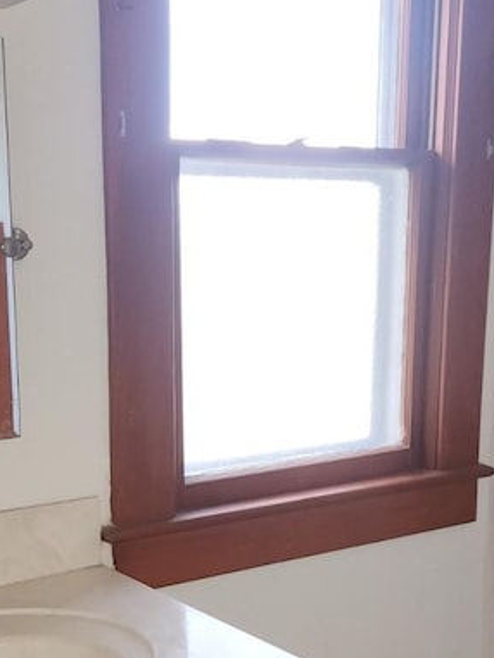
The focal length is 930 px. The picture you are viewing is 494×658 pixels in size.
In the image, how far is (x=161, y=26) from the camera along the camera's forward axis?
60.1 inches

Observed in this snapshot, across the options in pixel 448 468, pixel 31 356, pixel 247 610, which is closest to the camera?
pixel 31 356

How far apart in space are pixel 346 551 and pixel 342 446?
0.22m

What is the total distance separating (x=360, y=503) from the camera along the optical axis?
1.82 meters

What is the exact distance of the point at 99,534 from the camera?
4.78ft

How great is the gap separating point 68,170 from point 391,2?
86 centimetres

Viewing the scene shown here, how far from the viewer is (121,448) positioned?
1.49m

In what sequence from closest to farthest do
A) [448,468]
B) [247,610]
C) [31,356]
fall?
1. [31,356]
2. [247,610]
3. [448,468]

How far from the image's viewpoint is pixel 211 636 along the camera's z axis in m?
1.17

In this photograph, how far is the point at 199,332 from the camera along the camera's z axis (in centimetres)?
169

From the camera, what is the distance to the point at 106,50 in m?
1.46

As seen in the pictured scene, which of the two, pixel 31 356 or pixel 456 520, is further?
pixel 456 520

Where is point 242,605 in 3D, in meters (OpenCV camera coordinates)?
(-0.01, 0.51, 1.67)

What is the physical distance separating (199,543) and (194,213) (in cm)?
58

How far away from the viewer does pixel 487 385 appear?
207 cm

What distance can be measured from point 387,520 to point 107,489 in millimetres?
657

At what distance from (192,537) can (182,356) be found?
316 millimetres

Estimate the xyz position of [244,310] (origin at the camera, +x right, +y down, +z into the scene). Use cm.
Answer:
(-1, -3, 175)

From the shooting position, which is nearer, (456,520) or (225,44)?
(225,44)

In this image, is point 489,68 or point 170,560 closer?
point 170,560

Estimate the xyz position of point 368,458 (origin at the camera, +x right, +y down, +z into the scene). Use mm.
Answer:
(245, 266, 1897)

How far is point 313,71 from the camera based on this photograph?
6.04ft

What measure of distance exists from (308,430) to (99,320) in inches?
22.4
